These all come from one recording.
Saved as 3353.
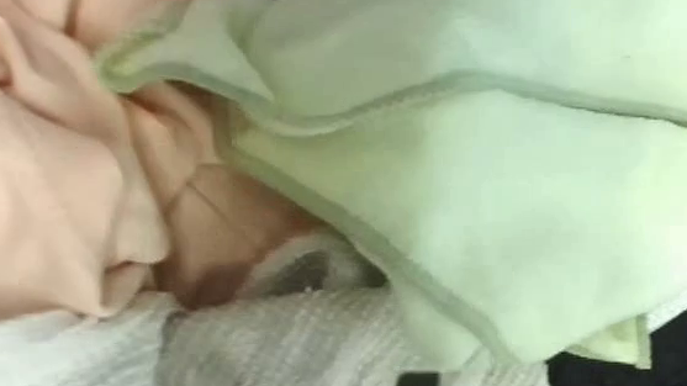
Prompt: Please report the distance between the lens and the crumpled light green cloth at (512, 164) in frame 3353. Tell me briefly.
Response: Estimated at 0.243 m.

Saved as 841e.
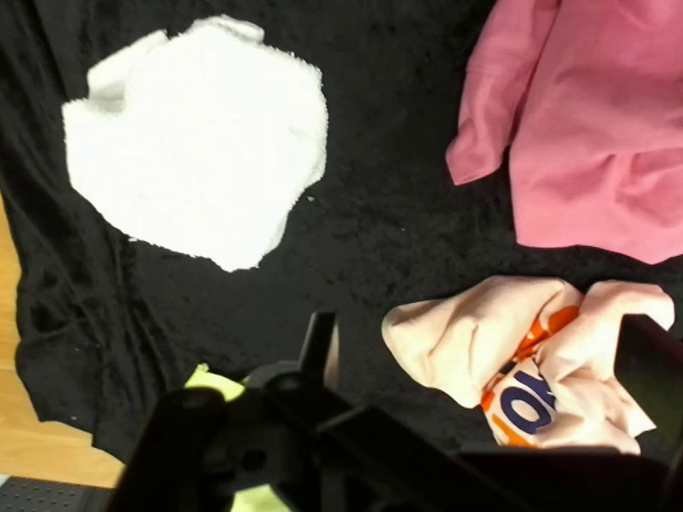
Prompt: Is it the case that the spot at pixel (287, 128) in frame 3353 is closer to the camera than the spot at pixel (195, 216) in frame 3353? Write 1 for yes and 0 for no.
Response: 1

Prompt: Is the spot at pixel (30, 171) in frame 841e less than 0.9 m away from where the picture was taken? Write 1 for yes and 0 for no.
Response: 1

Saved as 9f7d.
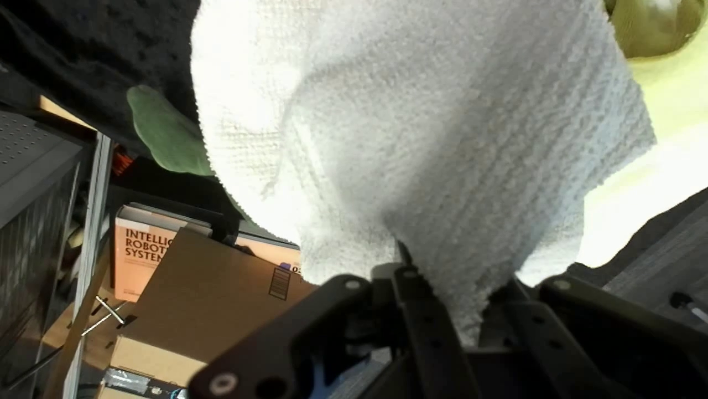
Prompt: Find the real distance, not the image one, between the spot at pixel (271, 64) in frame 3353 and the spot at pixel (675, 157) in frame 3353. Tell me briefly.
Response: Looks like 0.115 m.

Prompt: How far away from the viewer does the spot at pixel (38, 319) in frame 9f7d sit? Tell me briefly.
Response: I'd estimate 1.477 m.

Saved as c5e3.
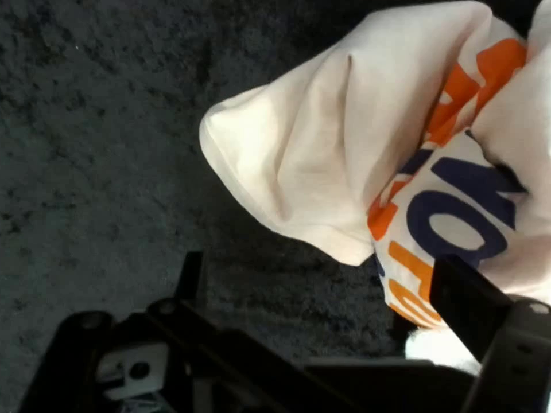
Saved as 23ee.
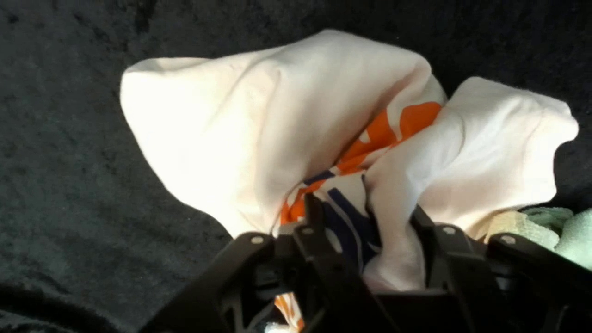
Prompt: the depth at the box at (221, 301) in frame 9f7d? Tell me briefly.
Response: The depth is 0.733 m.

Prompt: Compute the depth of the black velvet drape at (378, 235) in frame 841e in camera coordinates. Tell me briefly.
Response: Estimated at 0.413 m.

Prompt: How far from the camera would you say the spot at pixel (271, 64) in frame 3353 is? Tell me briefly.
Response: 0.257 m.

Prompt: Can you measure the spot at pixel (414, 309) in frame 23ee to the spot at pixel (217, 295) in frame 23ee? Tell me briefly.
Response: Straight line: 0.052 m.

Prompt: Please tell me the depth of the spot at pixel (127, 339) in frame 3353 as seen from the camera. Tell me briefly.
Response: The depth is 0.247 m.

